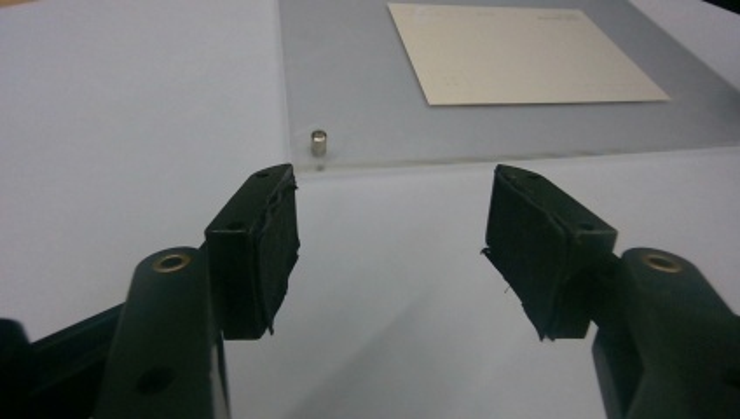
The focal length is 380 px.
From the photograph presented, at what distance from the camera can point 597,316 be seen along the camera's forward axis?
76mm

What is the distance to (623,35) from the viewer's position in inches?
13.13

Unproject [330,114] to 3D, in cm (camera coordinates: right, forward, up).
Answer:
(-2.3, 22.3, 5.6)

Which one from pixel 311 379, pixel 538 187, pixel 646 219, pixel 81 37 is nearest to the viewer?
pixel 538 187

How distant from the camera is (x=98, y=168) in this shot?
0.595 feet

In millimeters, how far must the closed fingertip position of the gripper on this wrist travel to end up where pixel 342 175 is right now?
90

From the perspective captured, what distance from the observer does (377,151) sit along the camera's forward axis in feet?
0.685

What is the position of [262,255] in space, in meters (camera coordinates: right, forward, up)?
(-0.022, 0.078, -0.009)

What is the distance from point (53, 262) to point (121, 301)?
0.035 meters

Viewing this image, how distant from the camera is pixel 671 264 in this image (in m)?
0.071

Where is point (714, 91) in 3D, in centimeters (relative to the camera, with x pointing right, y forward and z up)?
(26.5, 29.0, 9.1)

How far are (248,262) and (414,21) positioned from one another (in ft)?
0.944

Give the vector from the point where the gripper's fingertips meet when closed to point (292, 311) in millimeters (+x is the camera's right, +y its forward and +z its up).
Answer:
(-35, 41, -45)

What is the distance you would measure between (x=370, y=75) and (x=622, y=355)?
0.223 meters

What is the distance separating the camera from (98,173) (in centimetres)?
17.9

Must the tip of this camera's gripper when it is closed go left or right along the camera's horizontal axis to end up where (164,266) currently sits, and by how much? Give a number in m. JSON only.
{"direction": "left", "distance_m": 0.045}

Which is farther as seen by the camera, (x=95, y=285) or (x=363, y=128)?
(x=363, y=128)

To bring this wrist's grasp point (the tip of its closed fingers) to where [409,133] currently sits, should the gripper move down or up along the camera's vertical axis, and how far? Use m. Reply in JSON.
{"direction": "up", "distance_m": 0.040}

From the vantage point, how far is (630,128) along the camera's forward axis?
0.248 metres

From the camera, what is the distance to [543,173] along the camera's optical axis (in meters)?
0.212

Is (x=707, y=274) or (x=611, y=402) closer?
(x=611, y=402)

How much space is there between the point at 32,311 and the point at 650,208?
0.286 m

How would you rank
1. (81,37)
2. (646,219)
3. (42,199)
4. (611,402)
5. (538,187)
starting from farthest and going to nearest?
(81,37), (646,219), (42,199), (538,187), (611,402)

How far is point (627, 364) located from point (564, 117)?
220 millimetres

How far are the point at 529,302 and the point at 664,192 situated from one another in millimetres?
183

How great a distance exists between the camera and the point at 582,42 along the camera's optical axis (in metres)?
0.315

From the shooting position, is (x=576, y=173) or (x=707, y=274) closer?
(x=707, y=274)
